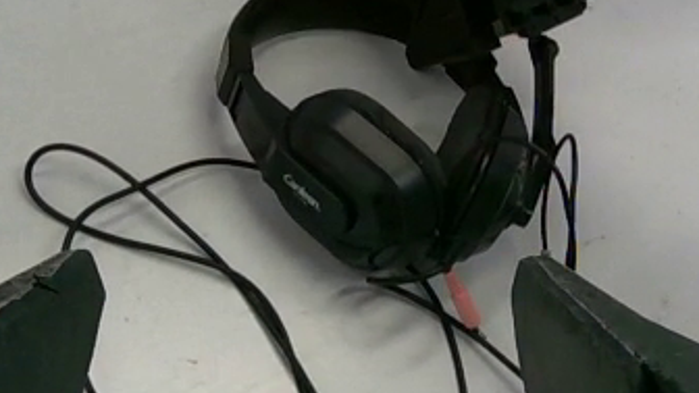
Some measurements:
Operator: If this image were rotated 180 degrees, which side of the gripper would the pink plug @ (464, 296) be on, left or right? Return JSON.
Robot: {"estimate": "left"}
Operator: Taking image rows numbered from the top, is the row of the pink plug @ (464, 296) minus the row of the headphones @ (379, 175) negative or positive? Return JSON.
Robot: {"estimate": "positive"}
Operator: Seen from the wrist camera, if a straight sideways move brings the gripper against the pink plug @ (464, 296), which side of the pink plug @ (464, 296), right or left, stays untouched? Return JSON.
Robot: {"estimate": "right"}
